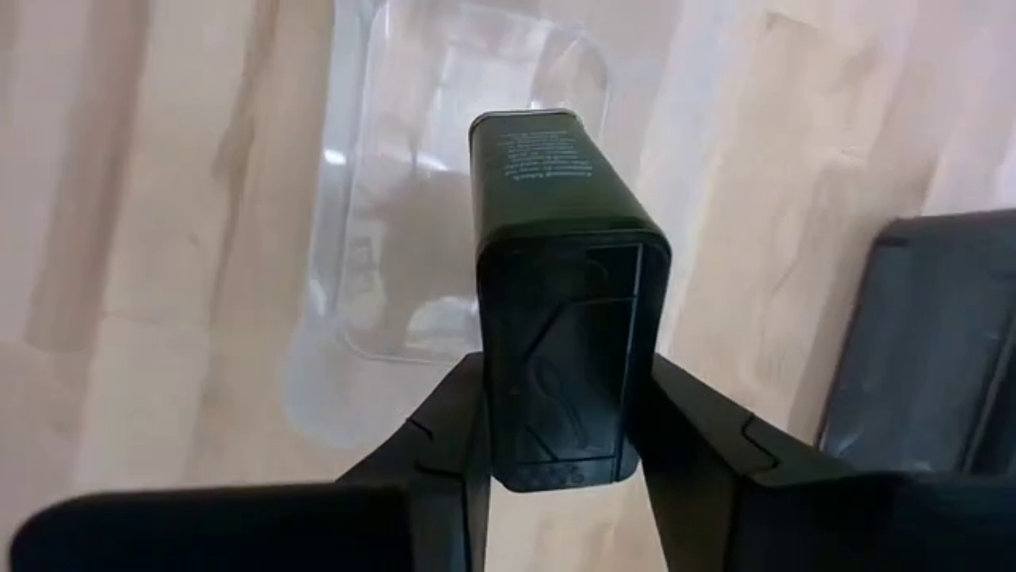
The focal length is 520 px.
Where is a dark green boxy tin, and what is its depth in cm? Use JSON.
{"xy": [573, 251], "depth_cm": 7.9}
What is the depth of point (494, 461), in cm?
9.7
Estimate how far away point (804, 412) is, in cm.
32.2
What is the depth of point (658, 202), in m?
0.28
